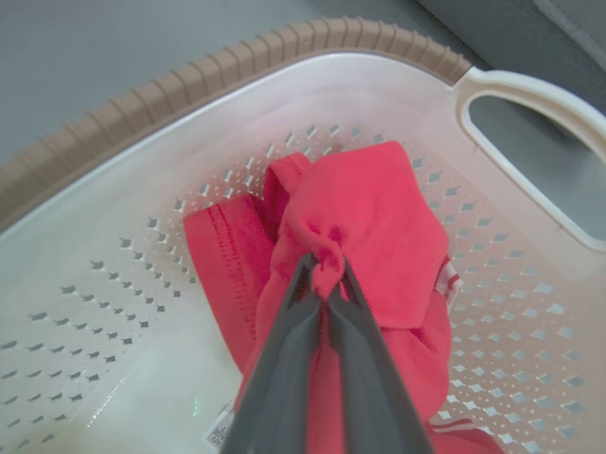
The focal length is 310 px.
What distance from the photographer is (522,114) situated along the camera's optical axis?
0.338 metres

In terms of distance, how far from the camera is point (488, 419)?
17.1cm

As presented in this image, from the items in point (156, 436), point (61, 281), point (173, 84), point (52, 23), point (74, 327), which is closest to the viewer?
point (173, 84)

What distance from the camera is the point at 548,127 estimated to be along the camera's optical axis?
342 mm

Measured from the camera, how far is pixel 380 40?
110 millimetres

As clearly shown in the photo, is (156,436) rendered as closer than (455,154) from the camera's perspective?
No

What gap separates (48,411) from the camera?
0.531 ft

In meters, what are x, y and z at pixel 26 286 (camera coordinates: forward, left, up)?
(0.102, 0.088, -0.019)

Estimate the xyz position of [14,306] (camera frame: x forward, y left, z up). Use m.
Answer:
(0.103, 0.093, -0.025)

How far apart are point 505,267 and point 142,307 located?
20.1 centimetres

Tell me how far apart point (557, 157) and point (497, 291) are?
0.274 metres

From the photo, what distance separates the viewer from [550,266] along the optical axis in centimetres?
14.4

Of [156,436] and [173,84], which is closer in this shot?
[173,84]

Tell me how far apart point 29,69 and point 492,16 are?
40.5cm

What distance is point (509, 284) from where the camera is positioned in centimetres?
16.4

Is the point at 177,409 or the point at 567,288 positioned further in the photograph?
the point at 177,409

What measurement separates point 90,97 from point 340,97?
23.3 centimetres

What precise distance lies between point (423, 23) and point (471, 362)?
0.340 metres

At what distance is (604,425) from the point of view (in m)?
0.121

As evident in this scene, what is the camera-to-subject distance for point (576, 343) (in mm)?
141

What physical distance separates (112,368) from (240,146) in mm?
154

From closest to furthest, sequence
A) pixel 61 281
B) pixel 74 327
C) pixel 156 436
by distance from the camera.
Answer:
pixel 61 281 < pixel 74 327 < pixel 156 436

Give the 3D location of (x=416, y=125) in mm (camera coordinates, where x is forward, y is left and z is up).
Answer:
(141, -54, 48)
